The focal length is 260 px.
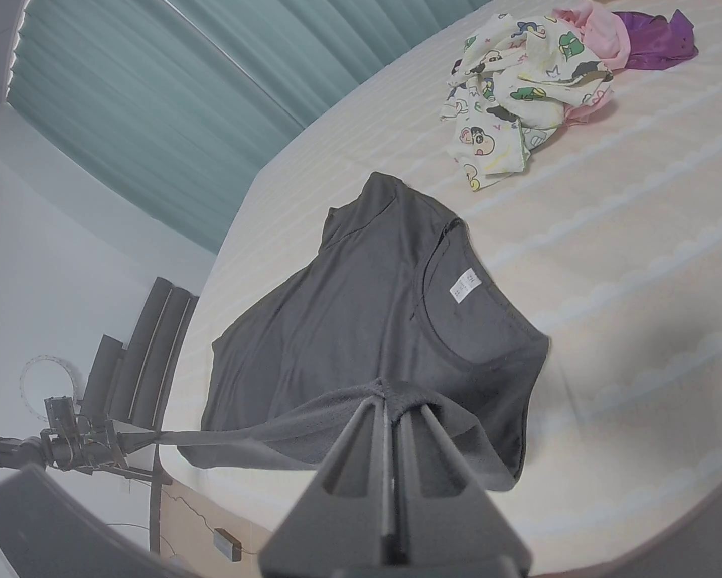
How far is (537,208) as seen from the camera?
8.88 inches

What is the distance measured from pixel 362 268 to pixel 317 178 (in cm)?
42.6

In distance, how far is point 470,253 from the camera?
25.6cm

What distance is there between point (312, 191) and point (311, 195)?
1.7 cm

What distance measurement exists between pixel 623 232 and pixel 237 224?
125.0 centimetres

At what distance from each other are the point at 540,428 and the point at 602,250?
0.511 ft

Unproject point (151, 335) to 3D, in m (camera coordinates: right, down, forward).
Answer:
(-1.704, 0.412, 1.817)

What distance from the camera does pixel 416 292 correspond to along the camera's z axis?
0.284 meters

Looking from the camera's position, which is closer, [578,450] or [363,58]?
[578,450]

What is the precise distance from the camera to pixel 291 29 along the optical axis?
38.32 inches

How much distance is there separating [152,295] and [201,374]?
6.281 feet

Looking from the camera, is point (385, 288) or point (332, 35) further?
point (332, 35)

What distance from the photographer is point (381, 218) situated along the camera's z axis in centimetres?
37.9

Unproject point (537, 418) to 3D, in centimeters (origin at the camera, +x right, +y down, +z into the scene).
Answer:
(12.8, 10.0, 16.0)

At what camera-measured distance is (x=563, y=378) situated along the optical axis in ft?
0.521

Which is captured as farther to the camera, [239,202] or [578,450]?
[239,202]

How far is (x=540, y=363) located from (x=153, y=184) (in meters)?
2.681

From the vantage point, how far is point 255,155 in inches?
66.44

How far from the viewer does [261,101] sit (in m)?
1.349

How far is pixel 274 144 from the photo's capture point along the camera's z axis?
63.51 inches

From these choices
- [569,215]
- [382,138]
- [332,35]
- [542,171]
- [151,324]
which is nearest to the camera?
[569,215]

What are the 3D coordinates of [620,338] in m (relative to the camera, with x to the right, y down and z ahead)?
(0.189, 0.042, 0.138)

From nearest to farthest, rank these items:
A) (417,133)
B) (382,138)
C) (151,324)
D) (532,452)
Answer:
(532,452) < (417,133) < (382,138) < (151,324)
